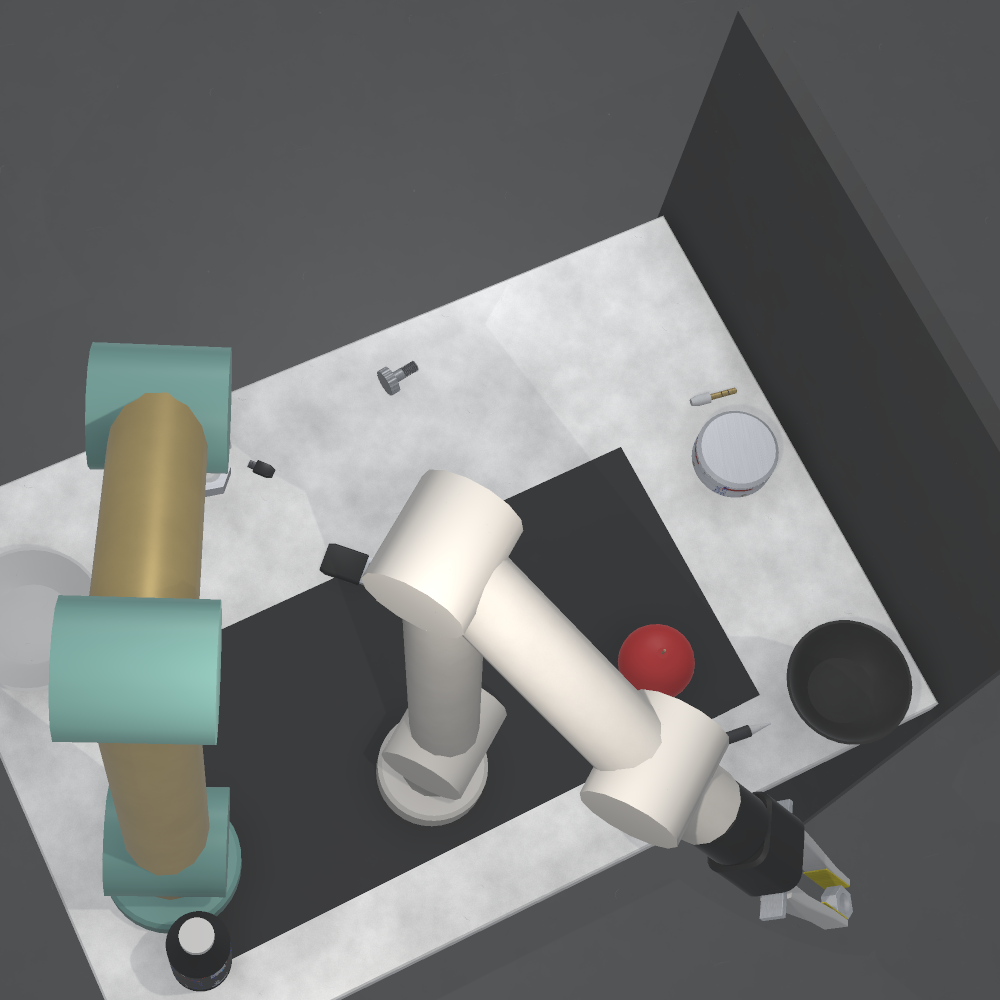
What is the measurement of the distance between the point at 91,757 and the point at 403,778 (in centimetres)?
29.7

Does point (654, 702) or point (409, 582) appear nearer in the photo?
point (409, 582)

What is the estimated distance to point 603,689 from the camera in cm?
147.3

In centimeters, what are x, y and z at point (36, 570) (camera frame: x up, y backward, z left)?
(-6.8, -202.4, 45.0)

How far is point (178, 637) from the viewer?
4.359ft

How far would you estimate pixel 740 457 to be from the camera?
2119 millimetres

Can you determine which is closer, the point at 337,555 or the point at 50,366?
the point at 337,555

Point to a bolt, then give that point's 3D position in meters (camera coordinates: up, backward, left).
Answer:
(394, 377), at (0.124, -2.116, 0.107)

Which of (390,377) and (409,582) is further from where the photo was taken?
(390,377)

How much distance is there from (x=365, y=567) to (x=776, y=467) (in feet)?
1.45

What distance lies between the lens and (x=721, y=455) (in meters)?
2.12

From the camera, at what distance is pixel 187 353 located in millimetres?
1574

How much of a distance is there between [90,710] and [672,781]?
42.4 centimetres

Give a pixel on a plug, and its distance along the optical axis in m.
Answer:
(345, 564), 2.063 m

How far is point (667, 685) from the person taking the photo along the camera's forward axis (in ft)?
6.58

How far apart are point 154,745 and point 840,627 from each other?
881mm

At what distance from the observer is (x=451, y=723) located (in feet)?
5.65

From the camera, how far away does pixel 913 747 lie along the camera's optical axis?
2.82 metres

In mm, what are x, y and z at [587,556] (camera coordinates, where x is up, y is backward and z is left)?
(-57, -2102, -88)
